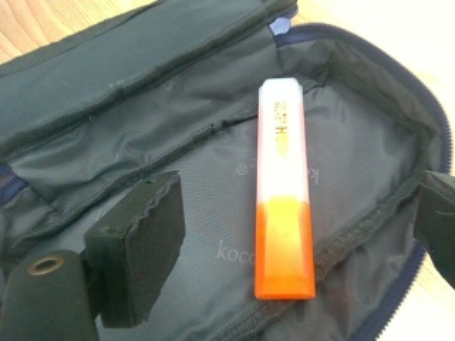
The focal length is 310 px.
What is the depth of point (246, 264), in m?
0.142
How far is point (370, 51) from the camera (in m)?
0.168
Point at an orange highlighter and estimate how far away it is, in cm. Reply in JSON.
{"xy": [282, 192], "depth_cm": 14.1}
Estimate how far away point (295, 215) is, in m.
0.135
